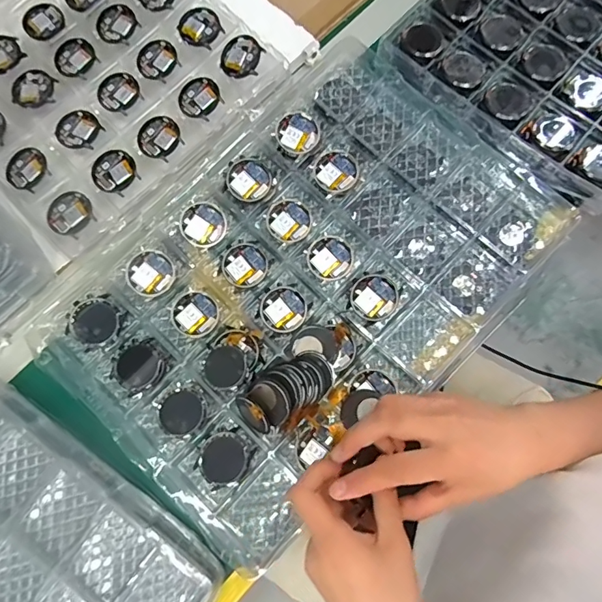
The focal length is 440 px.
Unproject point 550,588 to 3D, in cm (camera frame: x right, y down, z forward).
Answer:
(16.1, 18.5, 28.2)

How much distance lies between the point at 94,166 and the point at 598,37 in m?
0.567

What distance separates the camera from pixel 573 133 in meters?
0.459

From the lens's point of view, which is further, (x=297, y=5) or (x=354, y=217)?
(x=297, y=5)

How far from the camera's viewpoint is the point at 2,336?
44.2cm

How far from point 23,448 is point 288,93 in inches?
17.11

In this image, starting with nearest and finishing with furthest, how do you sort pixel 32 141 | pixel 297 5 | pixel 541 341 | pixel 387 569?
pixel 387 569, pixel 32 141, pixel 297 5, pixel 541 341

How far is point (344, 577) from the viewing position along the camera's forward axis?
0.273m

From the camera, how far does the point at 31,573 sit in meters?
0.384

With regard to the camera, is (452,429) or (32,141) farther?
(32,141)

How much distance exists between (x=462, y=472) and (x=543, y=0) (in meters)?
0.531

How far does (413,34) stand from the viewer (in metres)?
0.485

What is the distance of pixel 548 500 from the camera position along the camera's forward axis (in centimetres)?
31.9

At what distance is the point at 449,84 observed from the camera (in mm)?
473

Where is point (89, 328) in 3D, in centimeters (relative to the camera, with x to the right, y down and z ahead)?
(-19.3, 2.5, 40.0)

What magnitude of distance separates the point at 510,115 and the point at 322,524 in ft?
1.442

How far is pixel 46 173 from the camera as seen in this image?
1.454ft

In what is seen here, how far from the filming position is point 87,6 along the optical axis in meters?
0.491

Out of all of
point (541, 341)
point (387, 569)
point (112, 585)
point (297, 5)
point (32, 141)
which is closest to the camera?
point (387, 569)

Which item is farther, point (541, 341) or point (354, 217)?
point (541, 341)

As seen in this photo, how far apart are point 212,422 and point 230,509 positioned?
0.253 ft

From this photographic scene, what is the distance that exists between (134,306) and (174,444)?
13.5cm

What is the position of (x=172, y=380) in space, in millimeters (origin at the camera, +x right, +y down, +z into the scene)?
(-120, 75, 412)
